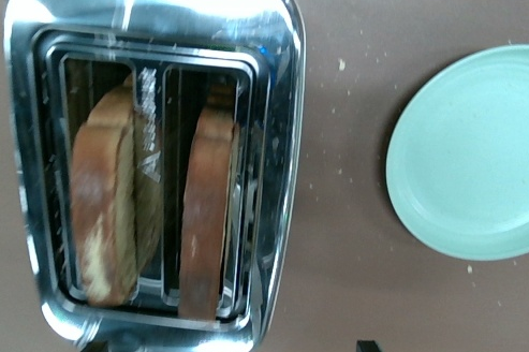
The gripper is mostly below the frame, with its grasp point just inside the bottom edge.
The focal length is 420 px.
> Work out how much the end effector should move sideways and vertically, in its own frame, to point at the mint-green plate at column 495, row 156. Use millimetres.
right by 227 millimetres / up by 76 millimetres
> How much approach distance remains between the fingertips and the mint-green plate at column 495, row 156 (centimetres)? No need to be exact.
23 centimetres
